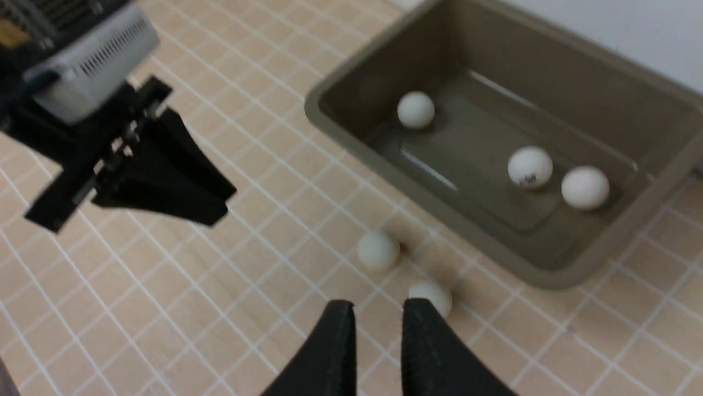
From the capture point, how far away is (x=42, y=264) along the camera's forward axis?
21.25 inches

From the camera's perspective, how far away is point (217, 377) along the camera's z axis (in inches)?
17.86

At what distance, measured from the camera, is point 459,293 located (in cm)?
45.4

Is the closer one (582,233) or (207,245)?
(582,233)

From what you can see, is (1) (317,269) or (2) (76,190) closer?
(2) (76,190)

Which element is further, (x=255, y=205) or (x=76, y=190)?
(x=255, y=205)

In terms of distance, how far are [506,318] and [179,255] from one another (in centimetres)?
33.0

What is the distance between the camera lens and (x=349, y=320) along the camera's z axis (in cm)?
10.3

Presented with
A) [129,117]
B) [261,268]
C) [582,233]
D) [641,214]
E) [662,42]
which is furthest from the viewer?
[261,268]

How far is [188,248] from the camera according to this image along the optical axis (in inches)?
20.53

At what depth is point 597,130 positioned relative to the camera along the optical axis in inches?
19.41

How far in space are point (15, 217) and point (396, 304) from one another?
0.45 meters

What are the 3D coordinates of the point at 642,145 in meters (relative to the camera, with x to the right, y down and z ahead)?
(0.261, -0.057, 0.466)

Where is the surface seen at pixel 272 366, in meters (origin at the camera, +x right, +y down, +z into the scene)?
(-0.081, 0.143, 0.450)

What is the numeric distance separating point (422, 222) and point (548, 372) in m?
0.17

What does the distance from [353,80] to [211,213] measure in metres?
0.23

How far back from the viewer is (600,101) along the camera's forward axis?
468 mm

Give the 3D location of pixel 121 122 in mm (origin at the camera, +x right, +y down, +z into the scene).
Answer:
(-139, -48, 288)

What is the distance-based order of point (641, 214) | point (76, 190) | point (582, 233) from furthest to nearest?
point (582, 233) > point (641, 214) > point (76, 190)

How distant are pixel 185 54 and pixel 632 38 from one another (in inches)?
20.98

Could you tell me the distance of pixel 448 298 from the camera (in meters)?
0.42

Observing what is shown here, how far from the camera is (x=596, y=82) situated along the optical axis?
18.03 inches

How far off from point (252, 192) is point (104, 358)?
21.5cm
